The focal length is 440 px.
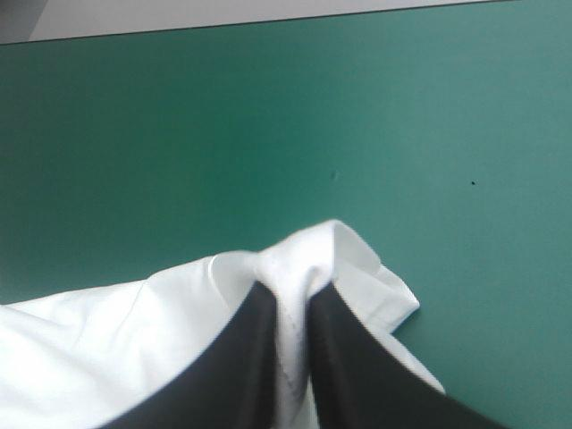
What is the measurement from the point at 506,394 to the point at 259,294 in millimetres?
171

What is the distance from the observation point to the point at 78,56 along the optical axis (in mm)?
435

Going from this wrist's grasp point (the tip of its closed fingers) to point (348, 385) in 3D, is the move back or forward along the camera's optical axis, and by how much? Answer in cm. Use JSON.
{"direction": "back", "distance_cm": 5.2}

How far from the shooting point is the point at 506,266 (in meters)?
0.238

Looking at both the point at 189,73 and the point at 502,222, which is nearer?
the point at 502,222

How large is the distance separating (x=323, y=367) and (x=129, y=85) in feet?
1.201

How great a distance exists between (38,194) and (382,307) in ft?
0.963

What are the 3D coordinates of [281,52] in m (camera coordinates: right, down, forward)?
(-0.003, -0.114, 0.357)

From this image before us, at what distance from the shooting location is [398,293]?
244mm

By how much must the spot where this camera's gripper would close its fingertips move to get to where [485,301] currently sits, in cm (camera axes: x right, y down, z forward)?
(10.4, 2.4, 11.1)

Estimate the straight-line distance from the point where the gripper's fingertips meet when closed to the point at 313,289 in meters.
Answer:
0.017

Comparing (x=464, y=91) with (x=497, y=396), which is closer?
(x=497, y=396)

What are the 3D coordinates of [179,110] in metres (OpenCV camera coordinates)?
(-0.087, -0.069, 0.364)

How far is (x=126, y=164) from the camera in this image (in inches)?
13.95

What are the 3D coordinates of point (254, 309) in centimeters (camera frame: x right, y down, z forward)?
(-0.7, 2.6, 9.8)

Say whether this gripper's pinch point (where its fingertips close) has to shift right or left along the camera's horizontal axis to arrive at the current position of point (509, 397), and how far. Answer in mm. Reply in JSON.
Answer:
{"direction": "right", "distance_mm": 106}

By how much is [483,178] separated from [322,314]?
0.202 m

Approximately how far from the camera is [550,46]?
0.287m

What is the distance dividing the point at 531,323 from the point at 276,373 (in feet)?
0.564

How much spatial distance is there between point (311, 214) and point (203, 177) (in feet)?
0.298

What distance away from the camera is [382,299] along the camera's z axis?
242 mm

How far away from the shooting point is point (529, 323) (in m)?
0.223

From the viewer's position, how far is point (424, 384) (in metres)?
0.071

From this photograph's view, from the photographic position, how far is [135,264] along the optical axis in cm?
31.0
